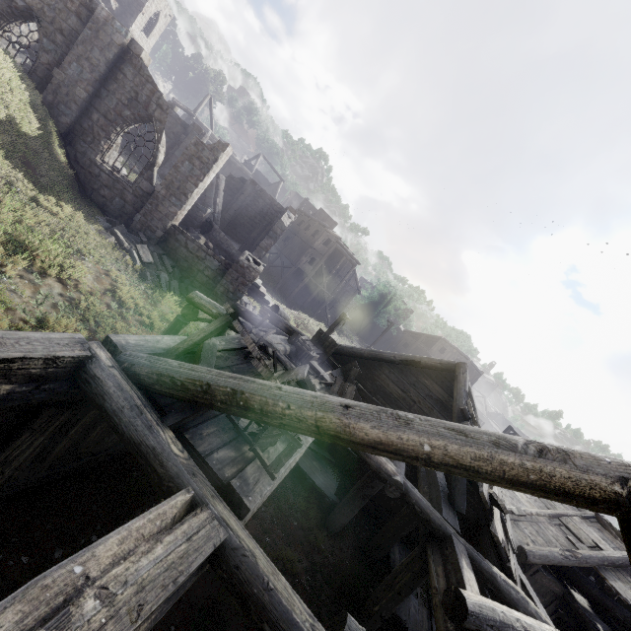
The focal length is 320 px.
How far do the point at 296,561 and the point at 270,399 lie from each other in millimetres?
7162

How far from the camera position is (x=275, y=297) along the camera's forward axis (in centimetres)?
3503

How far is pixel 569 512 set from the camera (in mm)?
14891

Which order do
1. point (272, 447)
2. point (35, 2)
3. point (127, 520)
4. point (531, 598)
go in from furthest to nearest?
point (35, 2) → point (531, 598) → point (127, 520) → point (272, 447)

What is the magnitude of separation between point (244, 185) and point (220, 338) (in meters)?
29.8

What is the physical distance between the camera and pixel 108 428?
558 cm

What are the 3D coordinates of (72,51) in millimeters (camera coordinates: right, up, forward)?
(-9767, 10599, 12680)

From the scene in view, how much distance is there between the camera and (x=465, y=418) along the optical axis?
31.5ft

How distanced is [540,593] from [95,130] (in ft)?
87.8

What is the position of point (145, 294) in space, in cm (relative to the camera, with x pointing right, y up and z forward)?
(-668, 83, 1240)

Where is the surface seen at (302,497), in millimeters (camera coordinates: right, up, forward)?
(-412, -5630, 9766)

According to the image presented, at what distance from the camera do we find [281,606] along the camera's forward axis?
288 cm

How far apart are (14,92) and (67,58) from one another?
154 inches

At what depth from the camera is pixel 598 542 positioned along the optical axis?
13.4 meters

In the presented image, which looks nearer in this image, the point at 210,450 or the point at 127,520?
the point at 210,450

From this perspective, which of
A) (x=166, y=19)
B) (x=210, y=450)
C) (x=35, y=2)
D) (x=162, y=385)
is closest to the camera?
(x=162, y=385)

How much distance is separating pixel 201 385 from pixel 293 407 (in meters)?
1.08

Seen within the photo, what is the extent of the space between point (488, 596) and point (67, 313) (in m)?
13.5

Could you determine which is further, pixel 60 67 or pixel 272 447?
pixel 60 67

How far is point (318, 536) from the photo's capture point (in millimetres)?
9047

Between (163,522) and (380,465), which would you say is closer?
(163,522)

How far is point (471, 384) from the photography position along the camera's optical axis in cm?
4384

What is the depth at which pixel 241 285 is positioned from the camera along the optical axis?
1611 centimetres
